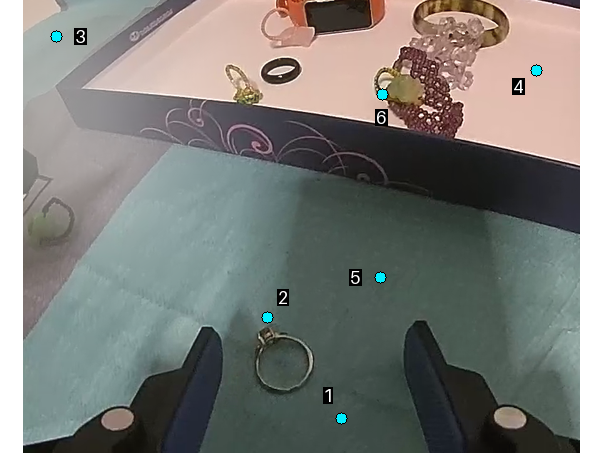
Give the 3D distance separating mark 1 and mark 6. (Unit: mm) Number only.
151

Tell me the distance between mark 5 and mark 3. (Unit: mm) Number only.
451

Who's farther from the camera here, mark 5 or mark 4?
mark 4

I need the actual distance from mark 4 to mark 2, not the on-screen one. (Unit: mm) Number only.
195

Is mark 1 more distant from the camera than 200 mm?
No.

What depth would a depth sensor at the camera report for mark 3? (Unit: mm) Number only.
396

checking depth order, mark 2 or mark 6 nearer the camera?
mark 2

